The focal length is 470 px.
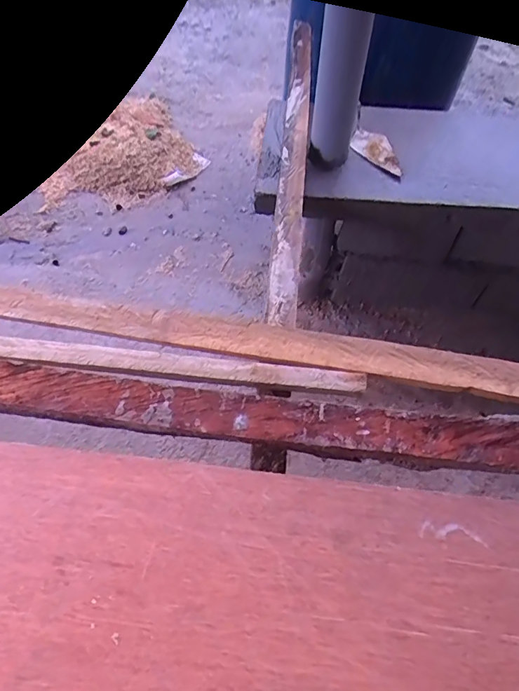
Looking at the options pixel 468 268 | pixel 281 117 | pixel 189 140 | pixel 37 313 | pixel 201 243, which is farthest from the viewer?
pixel 189 140

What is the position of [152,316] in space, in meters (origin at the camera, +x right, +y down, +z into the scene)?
(-0.169, -0.046, 0.738)

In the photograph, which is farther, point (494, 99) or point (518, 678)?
point (494, 99)

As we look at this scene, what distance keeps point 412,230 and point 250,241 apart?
64.7cm

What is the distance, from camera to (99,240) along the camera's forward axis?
5.235ft

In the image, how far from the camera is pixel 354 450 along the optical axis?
0.601 meters

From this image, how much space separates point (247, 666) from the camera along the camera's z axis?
473 mm

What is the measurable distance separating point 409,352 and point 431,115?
23.70 inches

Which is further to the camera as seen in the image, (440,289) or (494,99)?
(494,99)

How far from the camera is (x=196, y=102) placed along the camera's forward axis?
6.480ft

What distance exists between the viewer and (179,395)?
0.631m

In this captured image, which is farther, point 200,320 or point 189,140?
point 189,140

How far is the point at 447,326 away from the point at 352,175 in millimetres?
626

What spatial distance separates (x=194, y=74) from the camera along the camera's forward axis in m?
2.070

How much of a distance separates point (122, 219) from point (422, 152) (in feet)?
3.459

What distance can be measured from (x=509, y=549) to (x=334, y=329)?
88.4 centimetres

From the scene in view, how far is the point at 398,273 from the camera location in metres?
1.266

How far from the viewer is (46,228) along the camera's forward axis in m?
1.594

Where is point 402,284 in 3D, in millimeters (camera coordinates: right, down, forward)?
(398, -169, 1301)

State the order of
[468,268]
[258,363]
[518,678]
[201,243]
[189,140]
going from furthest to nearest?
[189,140] > [201,243] > [468,268] > [258,363] > [518,678]

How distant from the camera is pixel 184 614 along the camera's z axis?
0.494 metres

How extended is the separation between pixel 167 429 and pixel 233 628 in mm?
243

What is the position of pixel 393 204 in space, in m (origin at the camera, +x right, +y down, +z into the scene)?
(0.286, -0.301, 0.994)
